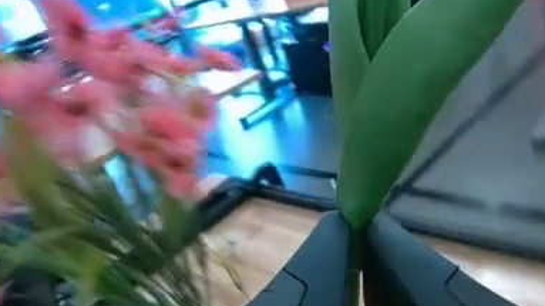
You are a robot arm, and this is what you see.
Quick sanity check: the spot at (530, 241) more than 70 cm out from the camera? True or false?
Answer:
False
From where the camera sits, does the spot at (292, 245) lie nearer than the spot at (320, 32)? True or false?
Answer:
True
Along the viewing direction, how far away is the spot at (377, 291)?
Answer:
The camera is 8.3 cm from the spot at (377, 291).
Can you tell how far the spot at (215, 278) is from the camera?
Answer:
I'd estimate 66.9 cm.
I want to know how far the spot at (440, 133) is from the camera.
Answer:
Approximately 256.7 cm.
